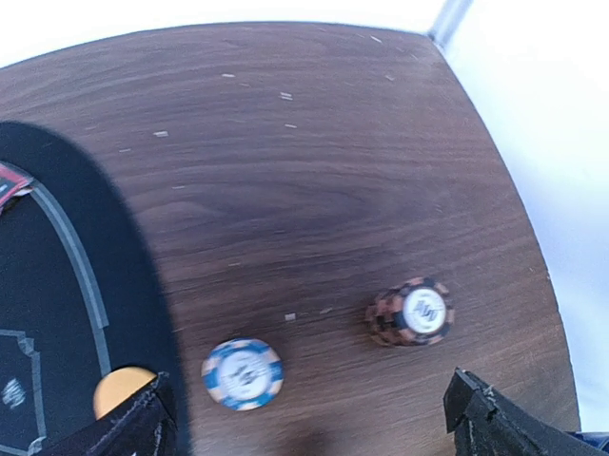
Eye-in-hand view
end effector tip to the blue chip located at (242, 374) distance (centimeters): 8.6
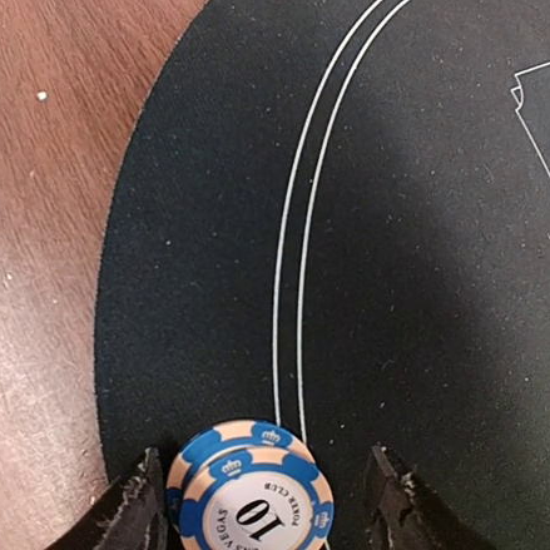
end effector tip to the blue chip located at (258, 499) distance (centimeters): 1.0
